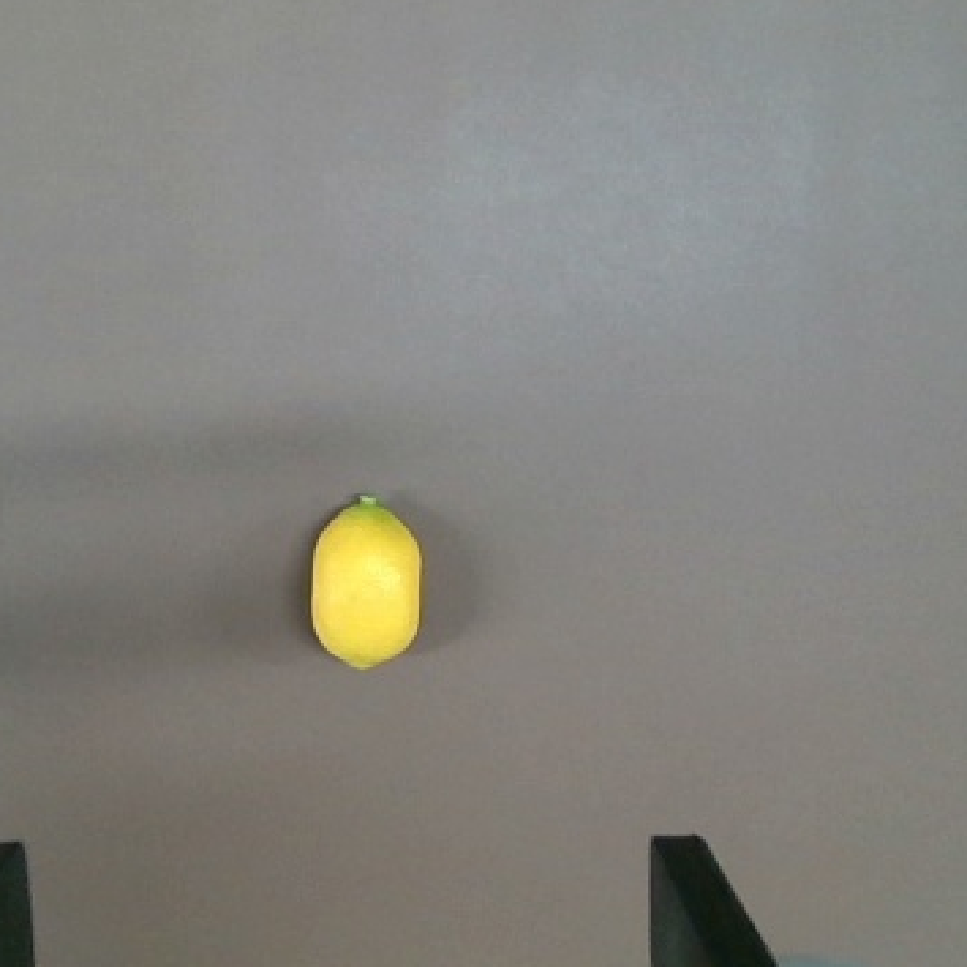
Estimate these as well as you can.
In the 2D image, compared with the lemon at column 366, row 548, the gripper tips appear lower.
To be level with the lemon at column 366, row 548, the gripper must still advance 15 inches.
